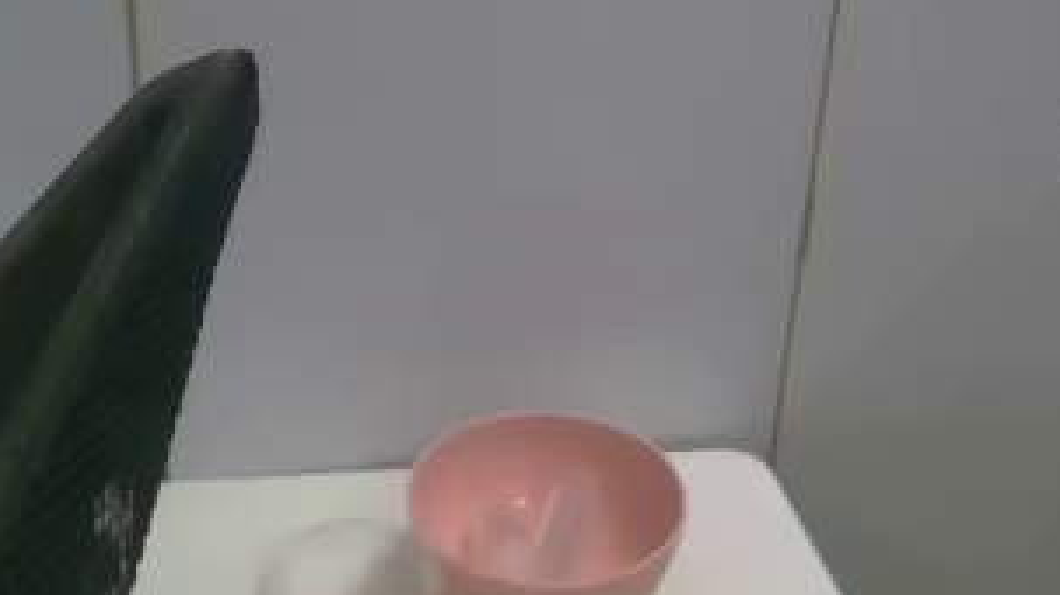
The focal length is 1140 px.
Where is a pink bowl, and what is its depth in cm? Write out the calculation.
Location: (498, 460)
Edges: (418, 532), (680, 532)
Size in pixels = 680 − 418 = 262 px
True size ≈ 14.0 cm
Depth = focal length × true size ÷ size in pixels = 1140 × 14.0 ÷ 262 = 60.9 cm
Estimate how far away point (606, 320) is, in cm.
72.8
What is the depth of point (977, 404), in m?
0.813
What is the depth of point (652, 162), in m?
0.695
